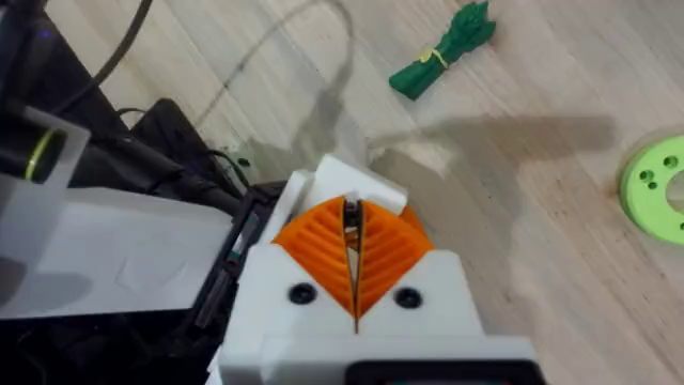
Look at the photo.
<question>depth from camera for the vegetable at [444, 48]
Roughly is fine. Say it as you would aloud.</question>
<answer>Thirteen inches</answer>
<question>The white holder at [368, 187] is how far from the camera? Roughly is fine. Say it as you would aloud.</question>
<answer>Eight inches</answer>
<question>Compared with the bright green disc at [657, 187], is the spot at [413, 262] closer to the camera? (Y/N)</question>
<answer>Y</answer>
